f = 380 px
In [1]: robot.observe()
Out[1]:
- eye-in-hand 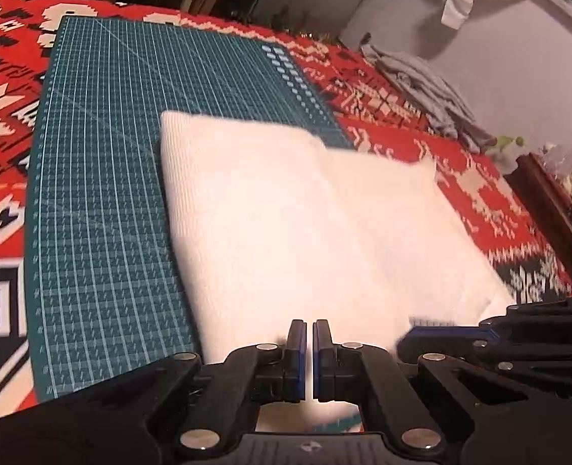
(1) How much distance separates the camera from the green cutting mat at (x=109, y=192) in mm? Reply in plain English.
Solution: I'd estimate 218 millimeters.
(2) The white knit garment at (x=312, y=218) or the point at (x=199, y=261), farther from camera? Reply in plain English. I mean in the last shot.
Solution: The white knit garment at (x=312, y=218), it's more distant.
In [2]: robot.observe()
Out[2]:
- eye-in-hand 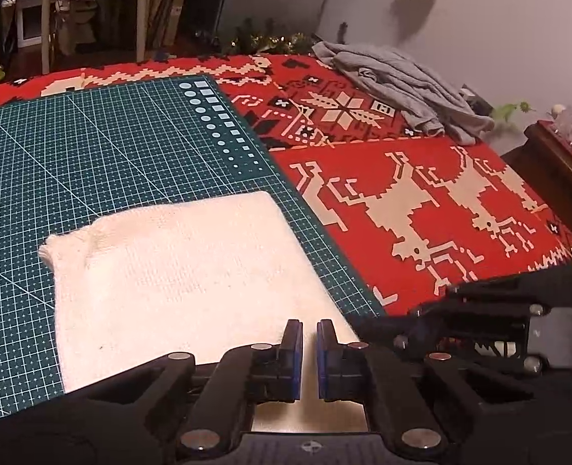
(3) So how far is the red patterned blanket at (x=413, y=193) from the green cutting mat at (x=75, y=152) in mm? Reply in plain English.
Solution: Roughly 306 millimeters in a straight line.
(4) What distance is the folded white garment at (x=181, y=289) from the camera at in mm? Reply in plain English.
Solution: 165 millimeters, roughly.
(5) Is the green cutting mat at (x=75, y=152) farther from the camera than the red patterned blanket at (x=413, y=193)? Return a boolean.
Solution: False
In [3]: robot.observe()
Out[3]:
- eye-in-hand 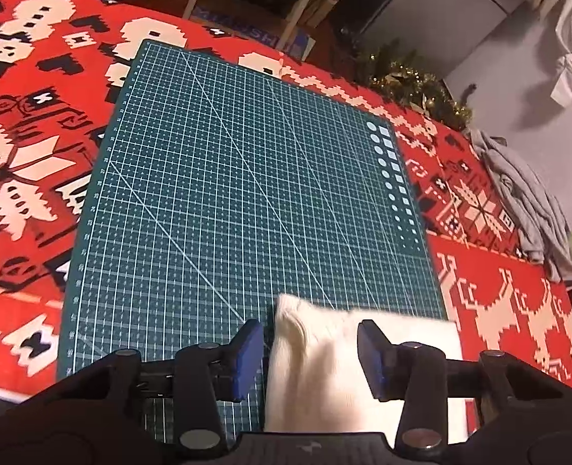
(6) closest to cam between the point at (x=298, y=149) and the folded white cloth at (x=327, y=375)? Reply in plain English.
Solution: The nearer one is the folded white cloth at (x=327, y=375).
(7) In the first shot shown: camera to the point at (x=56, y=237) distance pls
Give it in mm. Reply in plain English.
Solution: Around 183 millimeters.
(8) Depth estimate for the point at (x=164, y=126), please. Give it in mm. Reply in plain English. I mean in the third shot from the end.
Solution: 236 millimeters from the camera.
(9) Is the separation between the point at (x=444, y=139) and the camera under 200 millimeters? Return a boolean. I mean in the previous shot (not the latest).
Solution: False
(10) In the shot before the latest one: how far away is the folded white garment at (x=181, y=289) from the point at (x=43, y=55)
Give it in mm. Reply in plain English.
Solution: I get 1268 millimeters.
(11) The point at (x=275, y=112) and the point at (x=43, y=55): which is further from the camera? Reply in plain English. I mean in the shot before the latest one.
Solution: Farther: the point at (x=43, y=55)
